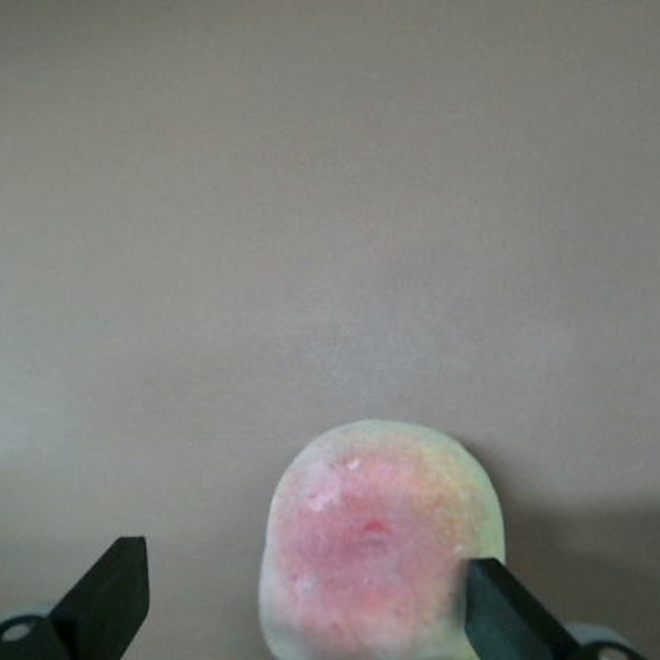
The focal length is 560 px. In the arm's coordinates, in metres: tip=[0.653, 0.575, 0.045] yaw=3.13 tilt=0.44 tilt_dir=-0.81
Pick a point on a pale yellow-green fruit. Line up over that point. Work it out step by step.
Pale yellow-green fruit: pixel (372, 557)
Spot straight below the gripper: (317, 553)
Error right in the image ≈ 0.022 m
Error up in the image ≈ 0.002 m
Image right, in the arm's axes = (cos(yaw), sin(yaw)) = (cos(3.13), sin(3.13)) = (-1.000, 0.012)
Image up, in the arm's axes = (-sin(yaw), cos(yaw)) = (-0.012, -1.000)
Move = error right × image right + error up × image up = 0.022 × (-1.000, 0.012) + 0.002 × (-0.012, -1.000) = (-0.022, -0.002) m
Target = tip + move = (0.653, 0.575) + (-0.022, -0.002) = (0.631, 0.573) m
Distance to move = √((-0.022)² + (-0.002)²) = 0.022 m
Lined up before moving (within 0.02 m)? 0.022 ≥ 0.02, so no
